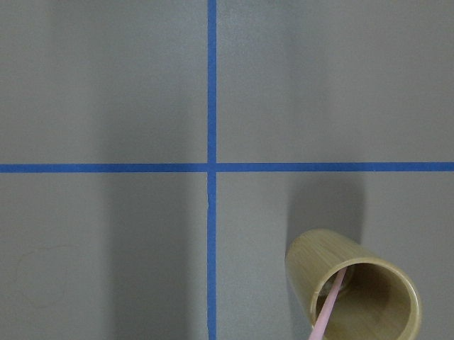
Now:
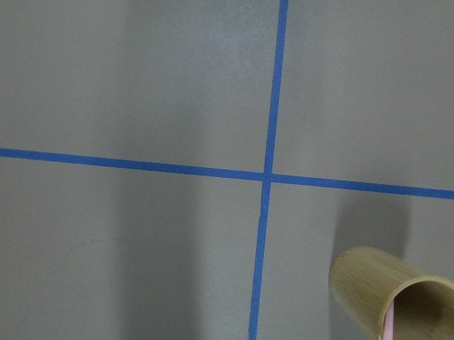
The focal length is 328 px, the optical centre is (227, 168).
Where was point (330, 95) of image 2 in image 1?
[270, 74]
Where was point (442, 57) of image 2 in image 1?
[386, 21]
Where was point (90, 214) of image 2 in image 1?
[36, 223]
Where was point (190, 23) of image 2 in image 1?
[116, 14]
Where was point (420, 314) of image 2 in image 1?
[373, 296]
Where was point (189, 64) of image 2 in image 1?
[120, 57]
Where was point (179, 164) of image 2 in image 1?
[120, 163]
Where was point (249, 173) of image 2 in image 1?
[192, 164]
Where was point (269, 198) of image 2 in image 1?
[216, 189]
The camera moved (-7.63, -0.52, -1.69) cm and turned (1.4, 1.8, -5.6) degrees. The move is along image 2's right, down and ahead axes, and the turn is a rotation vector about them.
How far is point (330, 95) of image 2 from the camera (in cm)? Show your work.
Match in image 1: (270, 74)
Lens distortion: small
Corrected for the turn = (270, 74) rotated by (-1.4, -1.8, 5.6) degrees = (268, 87)
Parallax in x = 268 - 330 = -62 px
Pixels from centre = 268 - 227 = 41 px
Depth = (focal length * move right - pixels from centre * move ahead) / parallax = (328 * (-7.63) - 41 * (-1.69)) / (-62) = (-2502.64 - (-69.29)) / (-62) = -2433.35 / (-62) = 39.2 cm
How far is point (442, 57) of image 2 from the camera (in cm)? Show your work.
Match in image 1: (386, 21)
Lens distortion: small
Corrected for the turn = (386, 21) rotated by (-1.4, -1.8, 5.6) degrees = (385, 48)
Parallax in x = 385 - 442 = -57 px
Pixels from centre = 385 - 227 = 158 px
Depth = (focal length * move right - pixels from centre * move ahead) / parallax = (328 * (-7.63) - 158 * (-1.69)) / (-57) = (-2502.64 - (-267.02)) / (-57) = -2235.62 / (-57) = 39.2 cm
